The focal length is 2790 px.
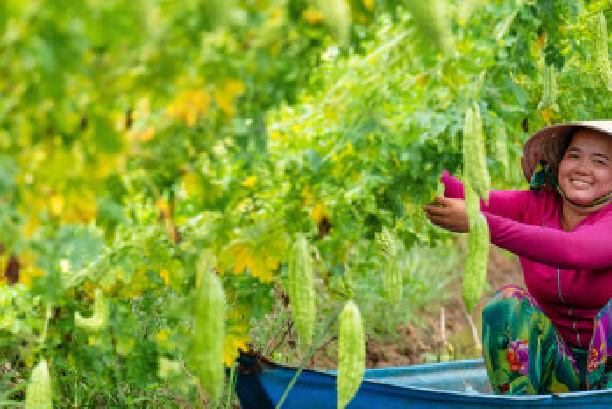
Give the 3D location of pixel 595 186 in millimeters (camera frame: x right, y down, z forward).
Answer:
(1431, -87, 13786)

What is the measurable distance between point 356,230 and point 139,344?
3.40 ft

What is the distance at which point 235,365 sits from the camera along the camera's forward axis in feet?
41.8

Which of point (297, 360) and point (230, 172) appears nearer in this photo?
point (230, 172)

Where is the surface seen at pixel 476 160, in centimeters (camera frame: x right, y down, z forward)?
(65, -17, 1065)

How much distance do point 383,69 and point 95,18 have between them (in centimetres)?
321

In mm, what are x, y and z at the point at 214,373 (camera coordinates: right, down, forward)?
(-315, 582, 9628)

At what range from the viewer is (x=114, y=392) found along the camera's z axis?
43.3 ft

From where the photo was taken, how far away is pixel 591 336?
46.1 ft

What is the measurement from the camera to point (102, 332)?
11088mm

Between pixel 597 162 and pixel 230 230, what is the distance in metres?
3.52

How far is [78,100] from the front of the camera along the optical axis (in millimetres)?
8395

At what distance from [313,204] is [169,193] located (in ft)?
2.78

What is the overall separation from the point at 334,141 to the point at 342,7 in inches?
106

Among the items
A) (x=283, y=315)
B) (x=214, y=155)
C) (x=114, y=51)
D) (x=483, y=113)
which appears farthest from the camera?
(x=283, y=315)

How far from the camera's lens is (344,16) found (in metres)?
8.27

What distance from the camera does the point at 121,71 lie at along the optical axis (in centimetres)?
848

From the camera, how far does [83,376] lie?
12.8m

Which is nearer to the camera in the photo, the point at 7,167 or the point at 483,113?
the point at 7,167

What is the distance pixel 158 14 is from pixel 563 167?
578cm

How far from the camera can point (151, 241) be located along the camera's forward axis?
436 inches

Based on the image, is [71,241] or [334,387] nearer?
[71,241]

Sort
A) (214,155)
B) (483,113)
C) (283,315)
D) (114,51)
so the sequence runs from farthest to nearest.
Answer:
(283,315), (483,113), (214,155), (114,51)
